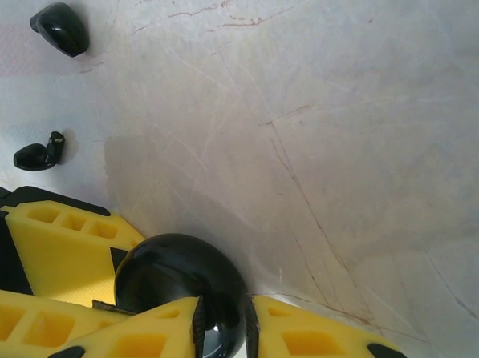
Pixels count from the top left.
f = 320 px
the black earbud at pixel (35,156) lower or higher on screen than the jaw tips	higher
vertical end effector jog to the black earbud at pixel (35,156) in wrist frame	up: 2.0 centimetres
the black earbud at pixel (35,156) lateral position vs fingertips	left: 9.3 centimetres
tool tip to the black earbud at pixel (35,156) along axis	8.0 centimetres
